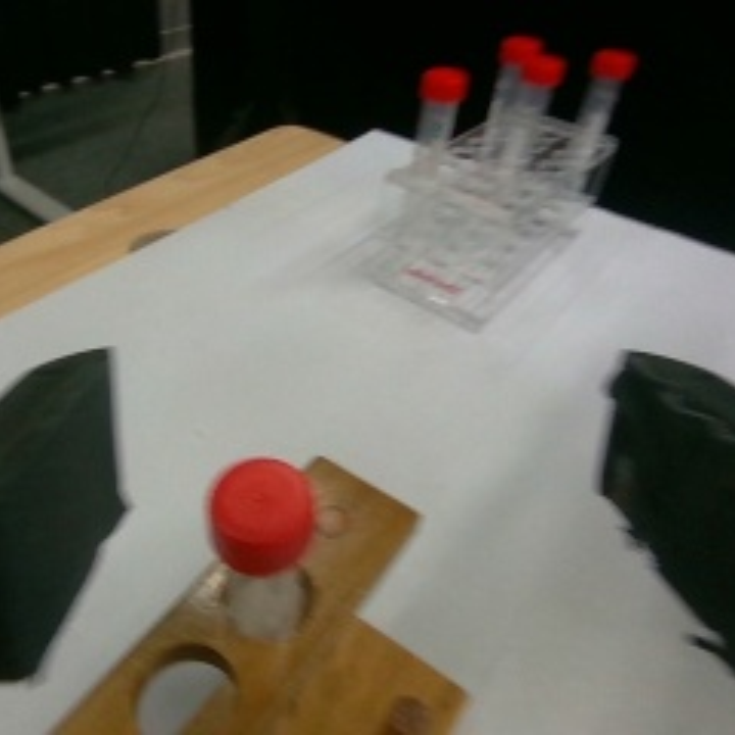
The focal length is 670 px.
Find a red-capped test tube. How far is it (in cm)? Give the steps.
Location: (261, 497)
Edges: (215, 548), (307, 548)
Apparent span = 307 - 215 = 92 px
Actual span ≈ 1.7 cm
Depth = focal length × actual span / apparent span = 670 × 1.7 / 92 = 12.4 cm
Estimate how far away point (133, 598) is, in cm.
25.1
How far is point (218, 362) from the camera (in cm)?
35.3
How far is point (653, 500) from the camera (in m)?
0.085
